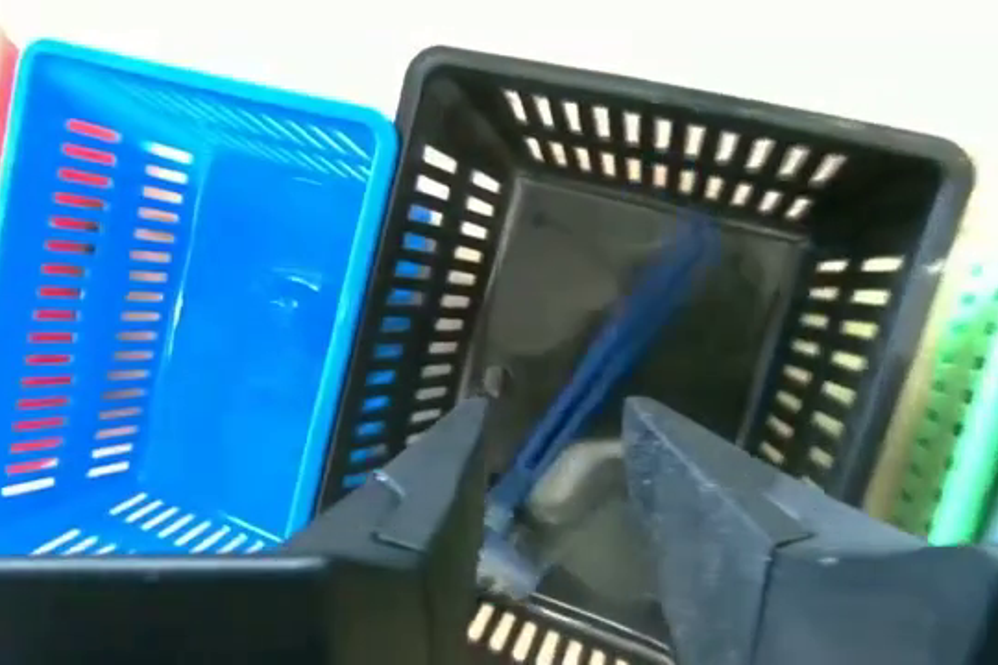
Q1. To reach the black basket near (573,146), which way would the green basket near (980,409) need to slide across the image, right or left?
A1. left

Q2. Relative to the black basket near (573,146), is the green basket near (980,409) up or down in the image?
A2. down

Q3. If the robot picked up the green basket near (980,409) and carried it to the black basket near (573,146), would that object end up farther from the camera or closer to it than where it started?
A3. farther

